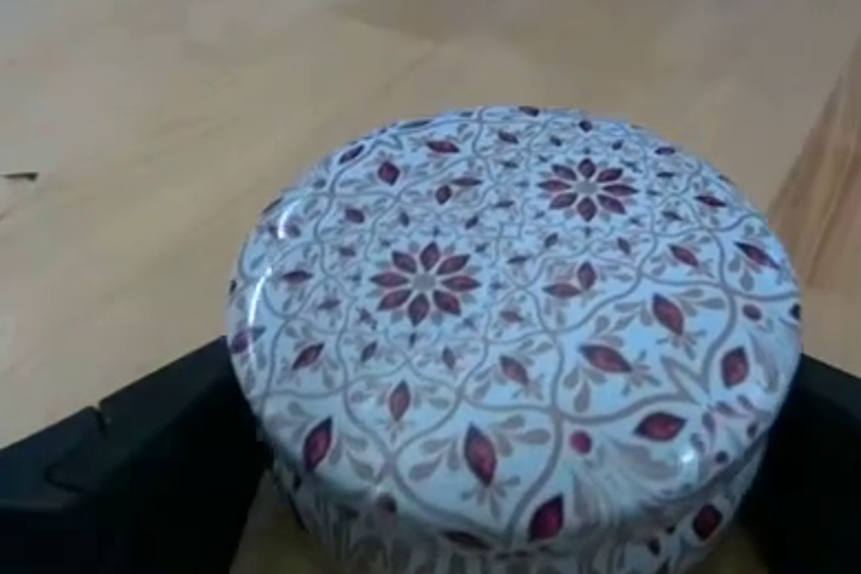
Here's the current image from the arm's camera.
In image space from the wrist cam, does the gripper go up or down toward the round patterned tin at (x=515, y=343)?
Options: up | down
up
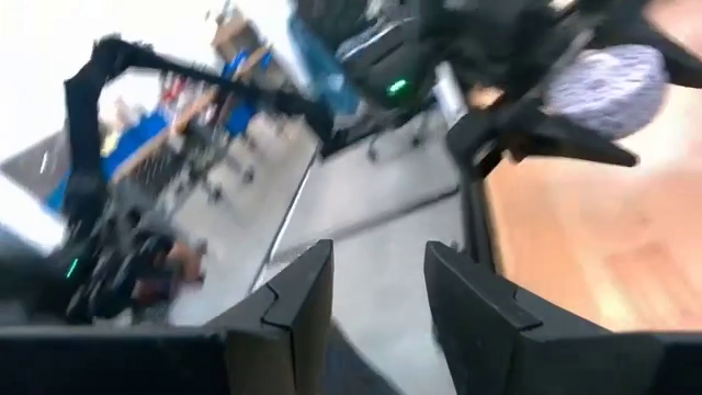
In image space from the wrist cam, does the gripper go up or down toward the disc at (x=609, y=76)?
Options: up | down
up
